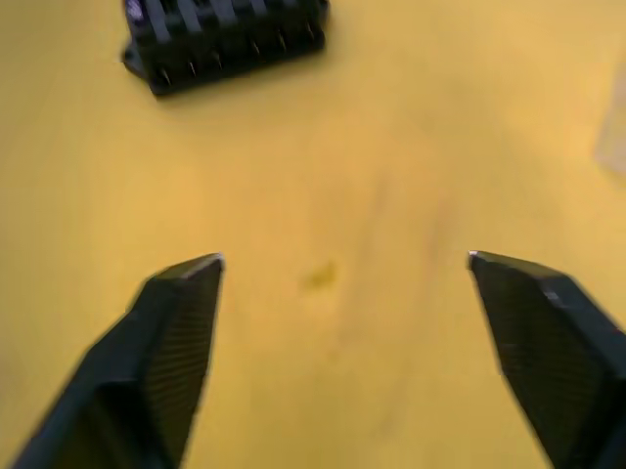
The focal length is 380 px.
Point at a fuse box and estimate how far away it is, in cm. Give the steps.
Location: (223, 34)
Endpoints: (124, 48), (323, 48)
Span in the image = 323 - 124 = 199 px
Real span ≈ 10.4 cm
Distance from the camera = focal length · real span / span in the image = 380 · 10.4 / 199 = 19.9 cm
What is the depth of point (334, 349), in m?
0.154
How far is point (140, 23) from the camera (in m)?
0.178
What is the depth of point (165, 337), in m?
0.064
